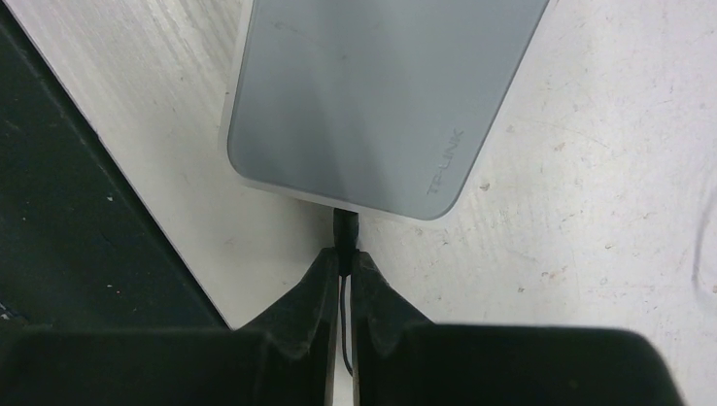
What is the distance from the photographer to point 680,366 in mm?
201

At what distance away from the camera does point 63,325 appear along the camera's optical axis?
152 mm

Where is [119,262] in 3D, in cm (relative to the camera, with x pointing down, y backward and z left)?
(2.1, -14.4, 8.3)

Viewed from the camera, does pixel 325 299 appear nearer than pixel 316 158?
Yes

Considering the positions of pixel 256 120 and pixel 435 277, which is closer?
pixel 256 120

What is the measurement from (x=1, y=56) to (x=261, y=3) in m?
0.072

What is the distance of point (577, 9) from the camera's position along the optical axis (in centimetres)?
12.0

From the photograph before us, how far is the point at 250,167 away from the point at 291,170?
0.014 meters

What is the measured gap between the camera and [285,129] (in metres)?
0.122

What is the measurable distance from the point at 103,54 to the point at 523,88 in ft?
0.399

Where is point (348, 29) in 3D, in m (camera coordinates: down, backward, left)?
(-0.045, -0.111, 0.003)

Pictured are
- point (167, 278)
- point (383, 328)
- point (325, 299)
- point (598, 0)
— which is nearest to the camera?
point (383, 328)

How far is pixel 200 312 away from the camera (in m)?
0.158

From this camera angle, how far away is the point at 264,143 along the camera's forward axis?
0.124 m

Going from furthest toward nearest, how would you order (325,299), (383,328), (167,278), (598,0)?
(167,278)
(598,0)
(325,299)
(383,328)

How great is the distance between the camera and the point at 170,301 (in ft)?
0.504

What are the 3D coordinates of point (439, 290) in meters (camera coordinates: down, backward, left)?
(0.034, -0.164, -0.031)

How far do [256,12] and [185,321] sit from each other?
4.48 inches

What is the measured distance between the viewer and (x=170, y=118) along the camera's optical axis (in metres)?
0.124

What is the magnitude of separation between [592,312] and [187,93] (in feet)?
0.578

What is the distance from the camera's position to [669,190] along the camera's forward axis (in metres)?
0.153

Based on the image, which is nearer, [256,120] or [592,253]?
[256,120]

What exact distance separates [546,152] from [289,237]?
0.300 ft
